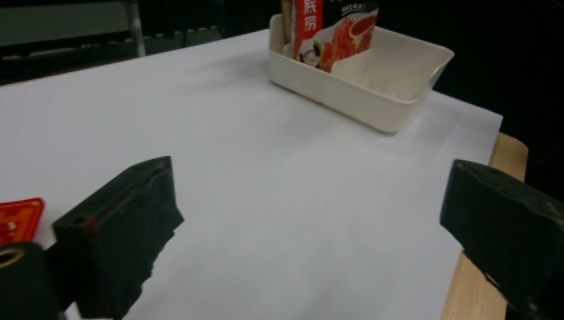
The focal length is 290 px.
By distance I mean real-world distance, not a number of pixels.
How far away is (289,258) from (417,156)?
0.720 feet

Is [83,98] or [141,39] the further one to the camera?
[141,39]

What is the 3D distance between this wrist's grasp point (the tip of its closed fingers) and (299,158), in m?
0.20

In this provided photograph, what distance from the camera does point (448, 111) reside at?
0.46 metres

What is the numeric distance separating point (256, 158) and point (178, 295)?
0.509 feet

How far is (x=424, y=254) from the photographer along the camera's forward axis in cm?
24.0

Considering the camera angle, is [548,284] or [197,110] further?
[197,110]

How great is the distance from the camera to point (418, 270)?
227 millimetres

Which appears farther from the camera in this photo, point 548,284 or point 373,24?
point 373,24

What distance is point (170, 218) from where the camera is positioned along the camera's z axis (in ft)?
0.27

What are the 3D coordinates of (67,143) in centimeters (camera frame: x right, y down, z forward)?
(-21.4, -1.7, 28.5)

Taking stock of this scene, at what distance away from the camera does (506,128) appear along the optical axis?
54.1 cm

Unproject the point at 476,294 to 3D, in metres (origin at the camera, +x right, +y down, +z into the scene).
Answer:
(0.148, 0.101, 0.218)

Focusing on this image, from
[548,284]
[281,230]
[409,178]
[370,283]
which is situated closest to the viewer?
[548,284]

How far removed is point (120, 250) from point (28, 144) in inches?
11.77

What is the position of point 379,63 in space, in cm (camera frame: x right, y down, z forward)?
(15.6, -15.5, 46.0)

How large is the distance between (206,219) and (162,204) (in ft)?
0.55

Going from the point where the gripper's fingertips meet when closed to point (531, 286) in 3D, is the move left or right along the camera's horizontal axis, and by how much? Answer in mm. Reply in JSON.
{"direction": "right", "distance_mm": 46}

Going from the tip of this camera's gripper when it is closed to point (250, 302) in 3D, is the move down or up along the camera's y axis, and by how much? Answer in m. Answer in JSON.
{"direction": "down", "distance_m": 0.086}

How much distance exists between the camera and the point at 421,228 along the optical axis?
10.29 inches

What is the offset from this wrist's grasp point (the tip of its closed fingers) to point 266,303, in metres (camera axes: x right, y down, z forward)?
(-0.020, 0.087, 0.078)

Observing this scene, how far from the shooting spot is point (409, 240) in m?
0.25

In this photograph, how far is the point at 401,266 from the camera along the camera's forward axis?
0.748 ft

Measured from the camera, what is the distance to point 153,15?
215.3 centimetres

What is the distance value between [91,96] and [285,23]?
0.28m

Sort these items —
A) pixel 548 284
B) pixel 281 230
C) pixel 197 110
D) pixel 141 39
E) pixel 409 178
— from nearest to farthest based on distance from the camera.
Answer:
pixel 548 284 < pixel 281 230 < pixel 409 178 < pixel 197 110 < pixel 141 39
